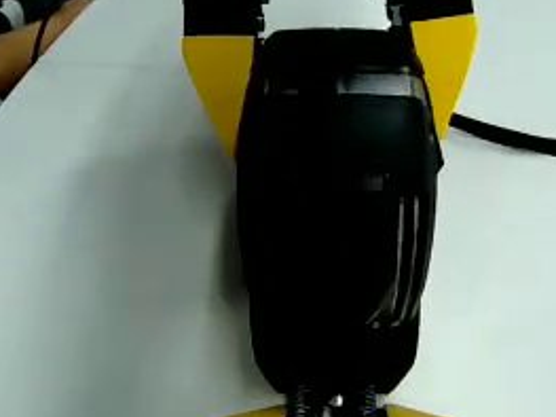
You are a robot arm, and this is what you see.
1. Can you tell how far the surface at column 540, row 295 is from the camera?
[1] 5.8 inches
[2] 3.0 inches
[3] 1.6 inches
1
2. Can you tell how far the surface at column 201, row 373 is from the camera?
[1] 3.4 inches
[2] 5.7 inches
2
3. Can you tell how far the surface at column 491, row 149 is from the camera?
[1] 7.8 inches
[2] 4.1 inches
1
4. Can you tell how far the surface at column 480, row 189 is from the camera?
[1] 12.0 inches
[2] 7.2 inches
2
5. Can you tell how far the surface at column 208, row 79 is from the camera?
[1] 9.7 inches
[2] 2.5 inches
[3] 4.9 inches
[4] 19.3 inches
3
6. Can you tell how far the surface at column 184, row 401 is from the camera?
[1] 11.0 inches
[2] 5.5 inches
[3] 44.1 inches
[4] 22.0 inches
2
